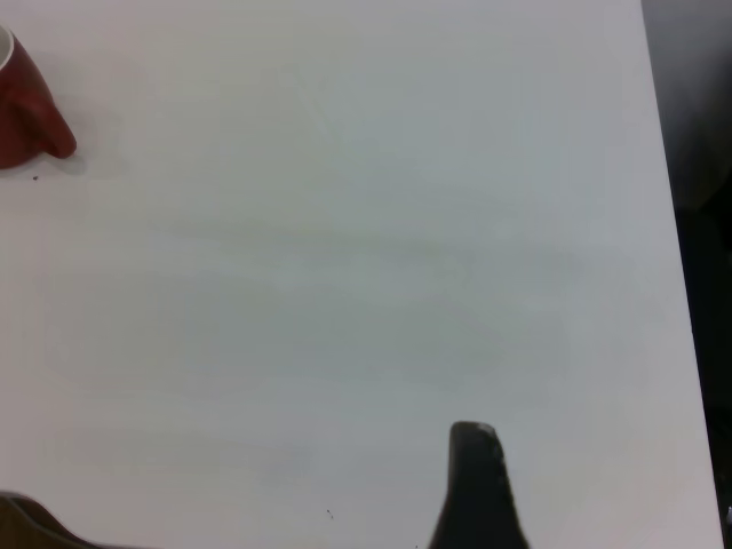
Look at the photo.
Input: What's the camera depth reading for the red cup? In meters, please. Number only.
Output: 0.523
